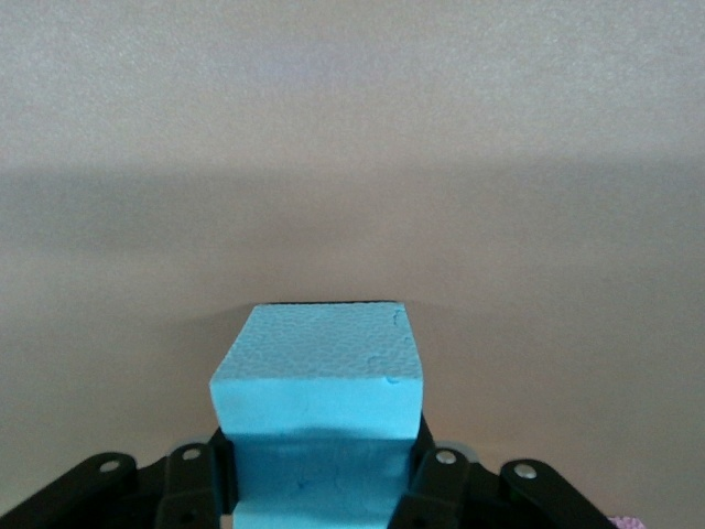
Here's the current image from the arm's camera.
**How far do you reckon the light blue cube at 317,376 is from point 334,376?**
The straight-line distance between the light blue cube at 317,376 and point 334,376 is 0.2 inches.

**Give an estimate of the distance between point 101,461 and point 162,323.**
The estimated distance from point 162,323 to point 101,461 is 3.0 inches.

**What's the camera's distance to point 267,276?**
Relative to the camera, point 267,276 sits at a depth of 6.7 inches.

